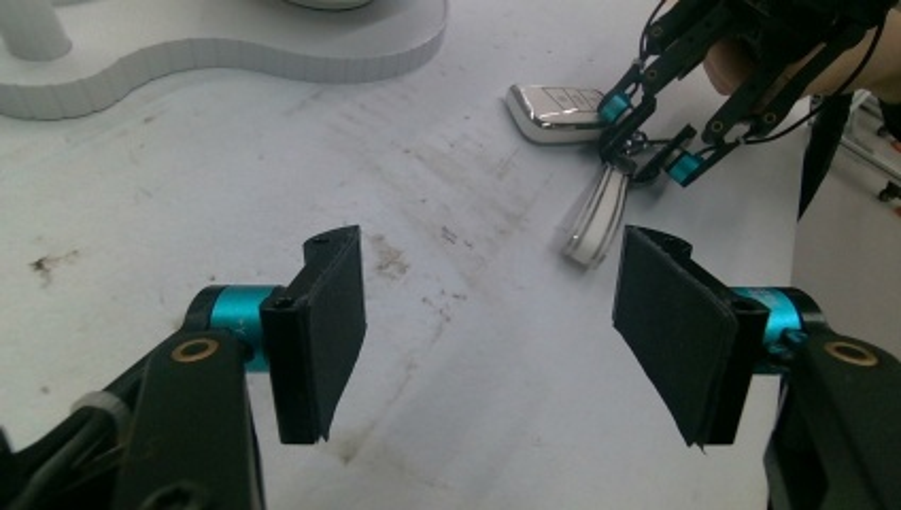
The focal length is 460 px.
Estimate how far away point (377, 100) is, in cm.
24.4
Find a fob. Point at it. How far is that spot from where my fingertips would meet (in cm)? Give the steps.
Where the fingertips would meet: pixel (490, 285), depth ≈ 11.4 cm
Fob: pixel (551, 111), depth ≈ 26.0 cm
Forward = object depth − fingertip depth = 26.0 − 11.4 = 14.6 cm
Right of the fingertips ≈ 4.7 cm
Down from the fingertips ≈ -8.8 cm
Total distance = √(forward² + right² + down²) = √(14.6² + 4.7² + (-8.8)²) = 17.7 cm
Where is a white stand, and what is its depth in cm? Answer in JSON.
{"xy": [141, 39], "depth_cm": 20.3}
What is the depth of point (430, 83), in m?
0.265
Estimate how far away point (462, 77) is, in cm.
27.7
